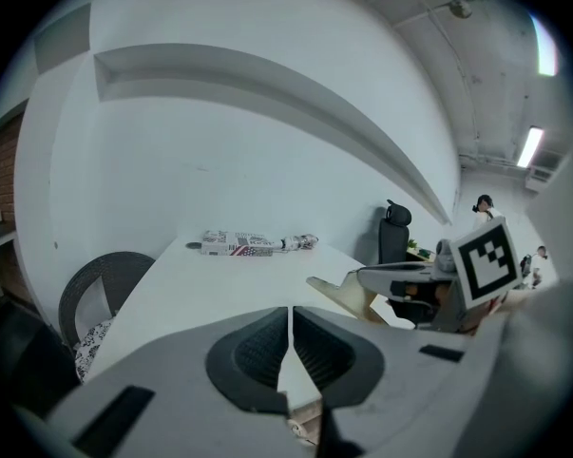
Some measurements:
> Check if the beige pointed slab at (345, 293) is closer to camera than pixel (258, 204). (Y/N)
Y
> How far is the beige pointed slab at (345, 293) away from pixel (154, 224) (mm)?
702
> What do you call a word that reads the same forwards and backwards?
A palindrome
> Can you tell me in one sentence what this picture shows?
A wide-angle view from a gripper shows a white table with a printed-paper-wrapped item on it, in a white-walled room with a black office chair and people in the background.
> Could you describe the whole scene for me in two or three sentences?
A gripper with dark ribbed fingers points toward a white table, where an item wrapped in printed paper lies near the far edge and a beige pointed piece sits off to the right. Behind the table is a plain white wall with a long recess, and a black-and-white square marker shows on the right. Further back are a black office chair with a headrest, a couple of people and bright ceiling lights.
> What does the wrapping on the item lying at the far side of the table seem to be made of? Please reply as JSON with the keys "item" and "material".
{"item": "wrapping with printed text", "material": "paper, possibly newspaper"}
